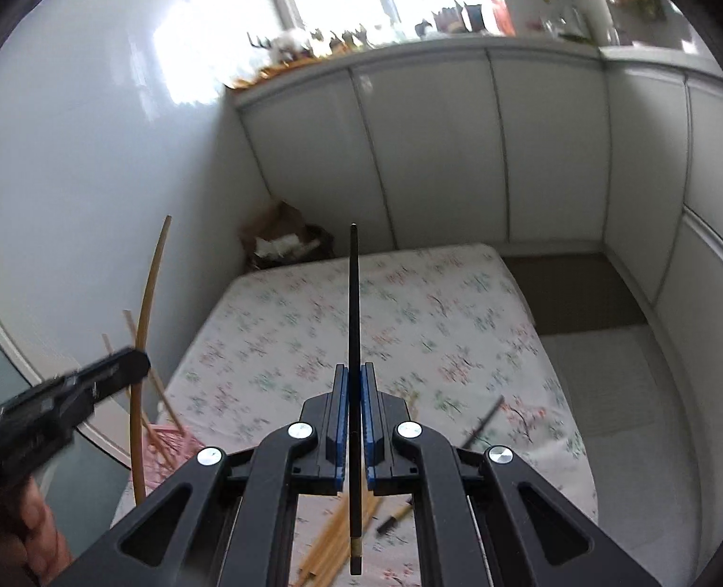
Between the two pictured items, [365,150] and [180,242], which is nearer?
[180,242]

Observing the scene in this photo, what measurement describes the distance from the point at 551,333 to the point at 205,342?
0.861 metres

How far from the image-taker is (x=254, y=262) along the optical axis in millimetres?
827

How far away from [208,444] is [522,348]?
0.449 meters

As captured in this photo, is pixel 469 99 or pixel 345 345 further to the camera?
pixel 469 99

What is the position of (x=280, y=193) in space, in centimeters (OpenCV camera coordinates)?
(-28.7, -36.0, 97.8)

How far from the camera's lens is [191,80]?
0.573 metres

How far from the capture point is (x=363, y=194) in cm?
92.3

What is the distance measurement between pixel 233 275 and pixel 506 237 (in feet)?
2.946

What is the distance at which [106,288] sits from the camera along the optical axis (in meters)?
0.413

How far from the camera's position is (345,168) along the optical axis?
877 millimetres

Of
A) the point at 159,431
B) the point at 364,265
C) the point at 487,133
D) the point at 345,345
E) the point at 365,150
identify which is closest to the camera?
the point at 159,431

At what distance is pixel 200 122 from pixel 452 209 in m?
0.826

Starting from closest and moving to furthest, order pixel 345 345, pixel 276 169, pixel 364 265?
pixel 345 345 < pixel 364 265 < pixel 276 169

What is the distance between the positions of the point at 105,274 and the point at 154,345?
0.199m

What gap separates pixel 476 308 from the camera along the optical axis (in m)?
0.411

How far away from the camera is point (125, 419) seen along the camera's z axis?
32.0 cm

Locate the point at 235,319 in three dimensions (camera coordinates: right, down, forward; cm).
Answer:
(-24.8, 5.0, 53.7)

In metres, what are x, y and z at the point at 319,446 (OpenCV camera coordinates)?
(-0.012, 0.042, 0.072)

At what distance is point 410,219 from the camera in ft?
3.107

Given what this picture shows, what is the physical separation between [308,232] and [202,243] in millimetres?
308

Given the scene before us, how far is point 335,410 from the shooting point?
87 millimetres

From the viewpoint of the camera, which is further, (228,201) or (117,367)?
(228,201)
